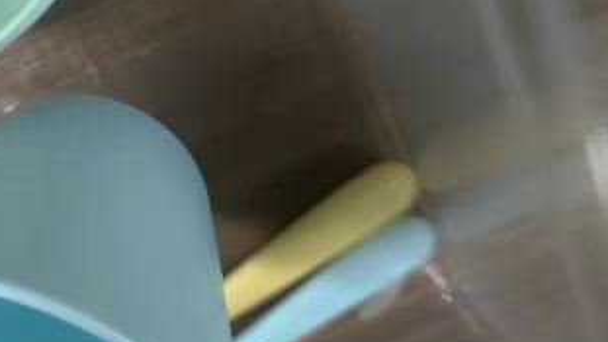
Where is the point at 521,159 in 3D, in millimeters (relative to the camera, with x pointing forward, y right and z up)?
(225, 73, 4)

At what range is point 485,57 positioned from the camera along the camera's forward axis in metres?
0.211

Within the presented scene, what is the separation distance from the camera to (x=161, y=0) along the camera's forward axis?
0.602 ft

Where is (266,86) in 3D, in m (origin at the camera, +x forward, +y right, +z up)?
(0.198, -0.012, 0.026)

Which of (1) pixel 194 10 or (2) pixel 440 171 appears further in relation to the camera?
(2) pixel 440 171

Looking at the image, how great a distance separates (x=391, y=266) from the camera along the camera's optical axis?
0.215m

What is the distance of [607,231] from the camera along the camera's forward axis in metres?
0.241

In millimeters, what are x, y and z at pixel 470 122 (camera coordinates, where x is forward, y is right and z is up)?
(217, 54, 16)

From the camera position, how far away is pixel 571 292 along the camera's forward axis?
0.809 feet

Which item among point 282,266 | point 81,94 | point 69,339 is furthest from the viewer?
point 282,266

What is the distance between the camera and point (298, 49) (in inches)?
7.75

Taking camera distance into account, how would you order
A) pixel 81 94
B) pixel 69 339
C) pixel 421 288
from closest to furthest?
pixel 69 339, pixel 81 94, pixel 421 288

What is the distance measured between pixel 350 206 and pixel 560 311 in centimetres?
10.1

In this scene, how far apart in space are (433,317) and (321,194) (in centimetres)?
6.6

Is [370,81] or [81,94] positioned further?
[370,81]

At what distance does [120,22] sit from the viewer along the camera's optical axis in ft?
0.601

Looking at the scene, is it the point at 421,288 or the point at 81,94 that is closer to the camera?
the point at 81,94

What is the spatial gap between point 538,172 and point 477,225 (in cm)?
2.7

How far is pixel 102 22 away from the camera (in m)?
0.182

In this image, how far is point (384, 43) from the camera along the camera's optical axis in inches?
7.97

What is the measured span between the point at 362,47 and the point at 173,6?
60 millimetres
